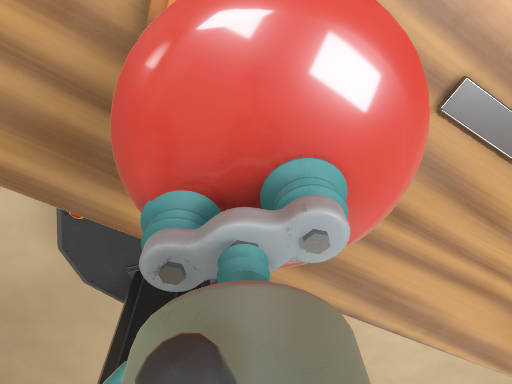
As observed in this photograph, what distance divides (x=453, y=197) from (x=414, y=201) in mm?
38

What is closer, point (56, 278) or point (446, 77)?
point (446, 77)

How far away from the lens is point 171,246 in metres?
0.11

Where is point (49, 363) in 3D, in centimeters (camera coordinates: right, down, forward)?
(-100.3, 83.3, 166.7)

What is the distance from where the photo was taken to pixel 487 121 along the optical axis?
0.920 feet

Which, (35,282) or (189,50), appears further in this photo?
(35,282)

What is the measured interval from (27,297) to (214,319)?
1.71 m

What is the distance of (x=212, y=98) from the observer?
0.11 m

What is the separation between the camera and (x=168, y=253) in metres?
0.11

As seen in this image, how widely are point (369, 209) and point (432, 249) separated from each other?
10.67 inches

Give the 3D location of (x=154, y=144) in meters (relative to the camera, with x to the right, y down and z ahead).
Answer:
(-0.034, -0.016, 0.116)

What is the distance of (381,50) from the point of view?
4.16 inches

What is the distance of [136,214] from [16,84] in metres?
0.14

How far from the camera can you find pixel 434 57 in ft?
0.85

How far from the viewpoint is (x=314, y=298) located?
69mm

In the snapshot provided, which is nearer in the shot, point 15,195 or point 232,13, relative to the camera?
point 232,13

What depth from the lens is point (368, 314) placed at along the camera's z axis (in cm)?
41.0

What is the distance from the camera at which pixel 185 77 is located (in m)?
0.10

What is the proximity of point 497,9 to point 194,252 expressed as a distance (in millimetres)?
276

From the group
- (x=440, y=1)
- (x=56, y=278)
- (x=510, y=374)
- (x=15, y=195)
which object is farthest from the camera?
(x=56, y=278)

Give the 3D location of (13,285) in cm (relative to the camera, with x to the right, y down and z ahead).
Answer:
(-98.2, 37.8, 138.9)

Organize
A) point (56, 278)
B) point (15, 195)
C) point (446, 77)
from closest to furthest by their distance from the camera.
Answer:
point (446, 77)
point (15, 195)
point (56, 278)

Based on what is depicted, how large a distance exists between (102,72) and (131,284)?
0.85 m
